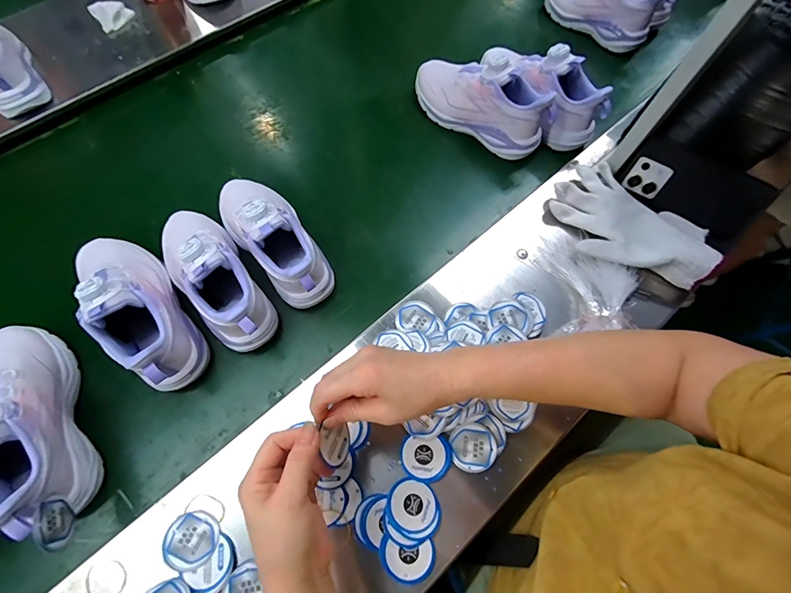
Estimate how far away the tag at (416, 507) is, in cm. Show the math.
Edges: (412, 478), (412, 536)
Actual size parallel to the image plane ≈ 5.9 cm
Size in the image = 536 - 478 = 58 px
Focal length ≈ 390 px
Depth = focal length * actual size / size in the image = 390 * 5.9 / 58 = 39.7 cm
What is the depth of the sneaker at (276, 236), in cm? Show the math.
Edges: (229, 181), (325, 299)
Actual size parallel to the image plane ≈ 19.4 cm
Size in the image = sqrt((325 - 229)^2 + (299 - 181)^2) = 152 px
Depth = focal length * actual size / size in the image = 390 * 19.4 / 152 = 49.8 cm
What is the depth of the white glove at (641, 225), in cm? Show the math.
Edges: (556, 183), (701, 279)
Actual size parallel to the image plane ≈ 22.7 cm
Size in the image = sqrt((701 - 556)^2 + (279 - 183)^2) = 174 px
Depth = focal length * actual size / size in the image = 390 * 22.7 / 174 = 50.9 cm
